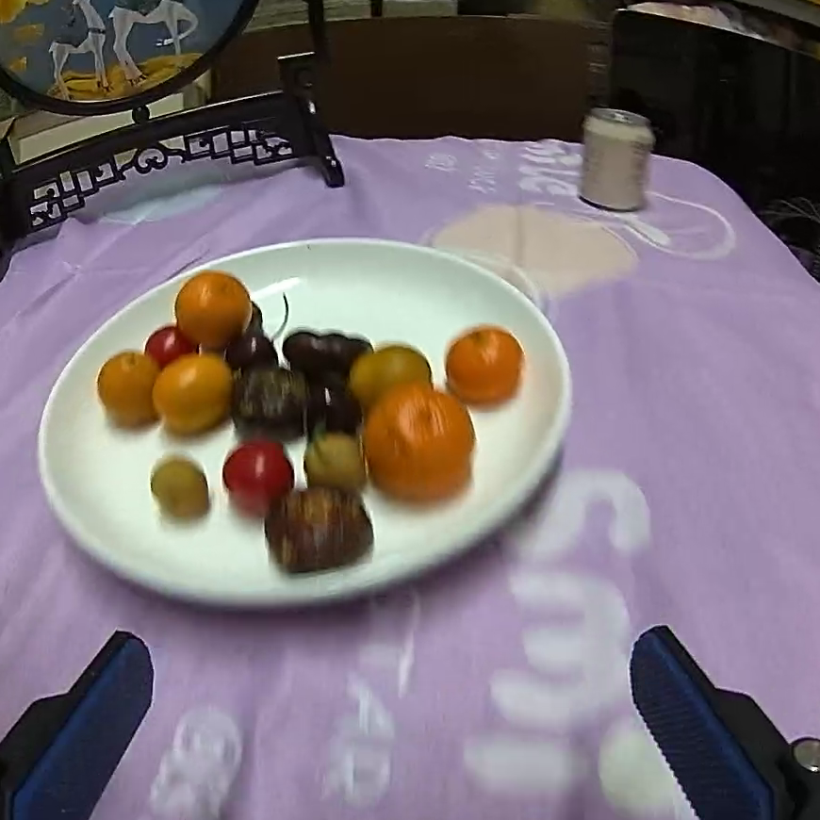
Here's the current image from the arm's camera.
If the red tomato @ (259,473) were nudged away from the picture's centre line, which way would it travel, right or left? left
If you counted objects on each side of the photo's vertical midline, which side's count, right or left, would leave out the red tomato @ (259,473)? right
